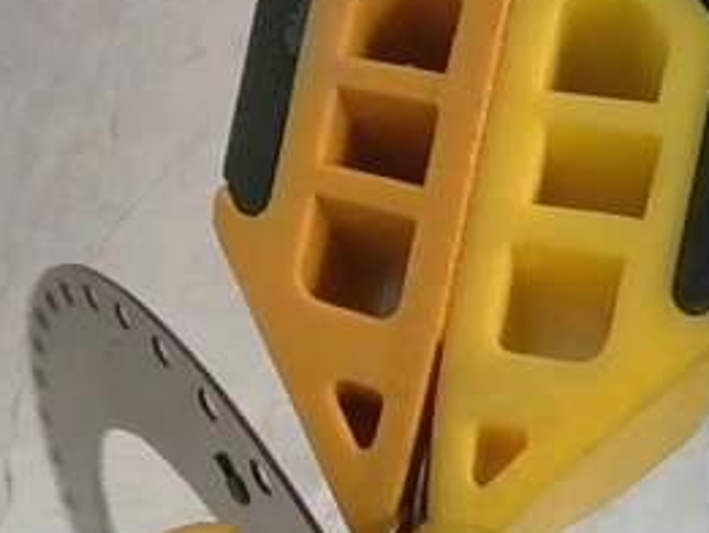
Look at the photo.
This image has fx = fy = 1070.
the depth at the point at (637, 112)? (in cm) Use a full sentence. The camera sees the point at (637, 112) at a depth of 9.6 cm.
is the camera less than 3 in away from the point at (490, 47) No.
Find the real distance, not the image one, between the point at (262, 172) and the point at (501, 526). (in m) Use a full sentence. The actual distance between the point at (262, 172) and the point at (501, 526) is close to 0.040 m.
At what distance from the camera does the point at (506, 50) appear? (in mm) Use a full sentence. The point at (506, 50) lies at roughly 99 mm from the camera.
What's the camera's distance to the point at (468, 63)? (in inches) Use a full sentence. The estimated depth of the point at (468, 63) from the camera is 3.9 in.
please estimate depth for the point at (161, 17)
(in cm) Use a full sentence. From where the picture was taken, the point at (161, 17) is about 43.5 cm away.
